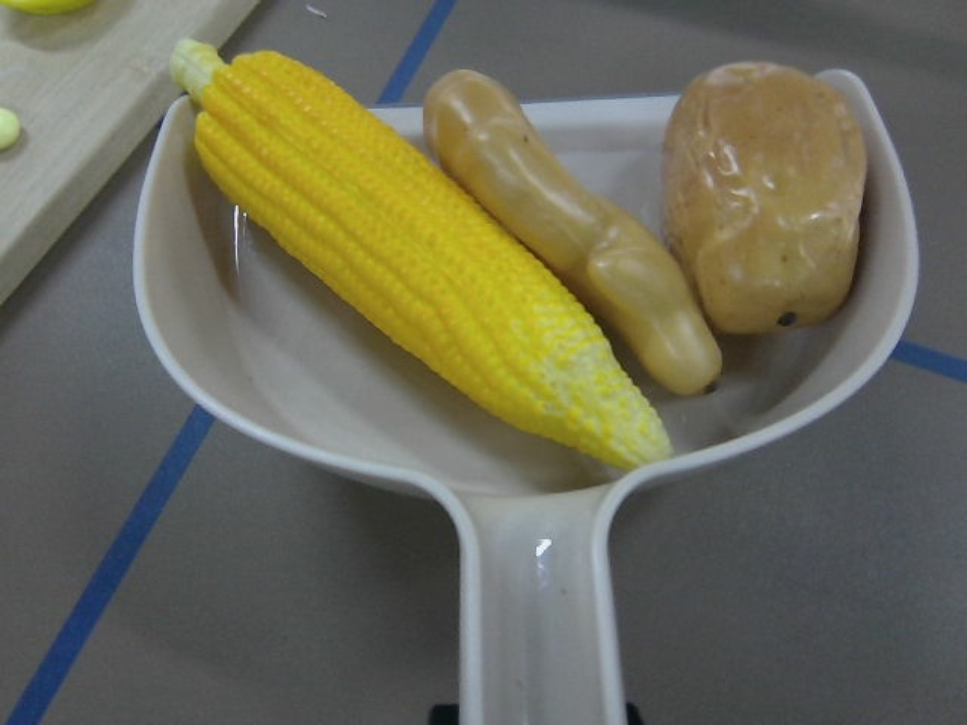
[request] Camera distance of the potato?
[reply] roughly 18.1 cm
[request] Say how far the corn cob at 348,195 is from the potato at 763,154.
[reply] roughly 11.0 cm
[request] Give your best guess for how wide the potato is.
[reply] roughly 4.9 cm
